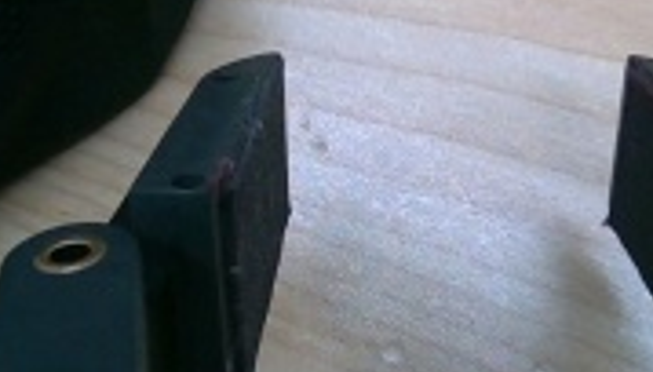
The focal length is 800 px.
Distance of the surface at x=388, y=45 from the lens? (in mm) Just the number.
142
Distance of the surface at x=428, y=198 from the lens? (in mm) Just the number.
130
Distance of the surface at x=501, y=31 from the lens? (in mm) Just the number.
142
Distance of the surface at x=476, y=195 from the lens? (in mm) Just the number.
129
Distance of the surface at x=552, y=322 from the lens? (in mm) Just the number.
120
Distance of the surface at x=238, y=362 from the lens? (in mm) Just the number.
81
